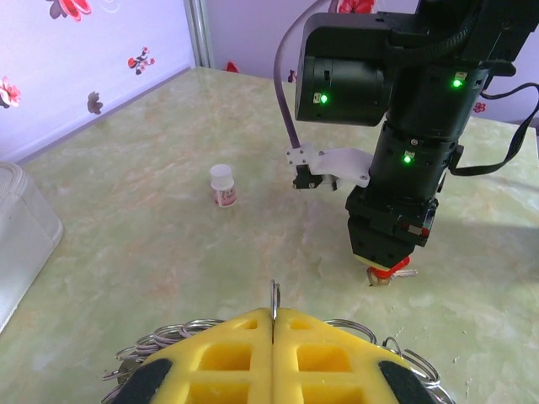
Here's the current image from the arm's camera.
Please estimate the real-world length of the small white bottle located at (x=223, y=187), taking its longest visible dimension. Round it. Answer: 6 centimetres
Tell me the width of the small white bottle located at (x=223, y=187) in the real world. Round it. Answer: 3 centimetres
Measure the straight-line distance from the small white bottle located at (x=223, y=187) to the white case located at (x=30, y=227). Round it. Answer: 21 centimetres
